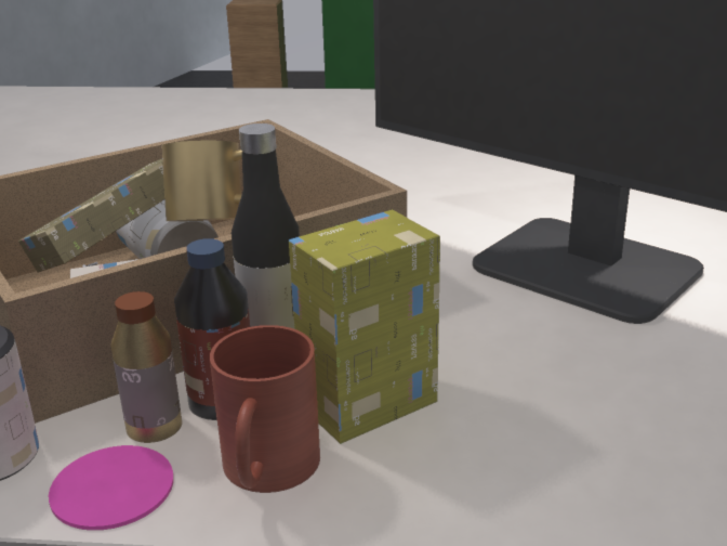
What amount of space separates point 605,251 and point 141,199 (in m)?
0.508

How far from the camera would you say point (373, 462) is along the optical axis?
2.371 feet

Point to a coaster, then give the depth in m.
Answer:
(110, 488), 0.697 m

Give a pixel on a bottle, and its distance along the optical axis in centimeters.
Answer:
[263, 231], 76.7 centimeters

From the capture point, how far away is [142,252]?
97.5cm

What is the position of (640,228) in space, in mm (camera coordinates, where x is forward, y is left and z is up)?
(1109, -345, 56)

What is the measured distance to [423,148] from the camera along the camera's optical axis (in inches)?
54.56

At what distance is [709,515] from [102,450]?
47.8 cm

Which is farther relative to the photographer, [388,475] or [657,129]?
[657,129]

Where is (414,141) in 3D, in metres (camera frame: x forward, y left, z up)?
(1.418, -0.081, 0.208)

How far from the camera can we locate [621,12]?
87.3 centimetres

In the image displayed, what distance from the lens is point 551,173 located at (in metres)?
1.280

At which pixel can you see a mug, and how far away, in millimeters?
(266, 407), 657 millimeters

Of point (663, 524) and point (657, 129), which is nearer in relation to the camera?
point (663, 524)

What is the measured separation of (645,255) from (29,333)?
662 millimetres

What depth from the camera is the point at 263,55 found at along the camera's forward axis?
265.9 cm

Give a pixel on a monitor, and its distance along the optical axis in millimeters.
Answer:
(635, 121), 905 millimeters

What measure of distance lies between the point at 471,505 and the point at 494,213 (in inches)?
21.73

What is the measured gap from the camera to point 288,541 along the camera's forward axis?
2.122ft

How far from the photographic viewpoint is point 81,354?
78.1cm
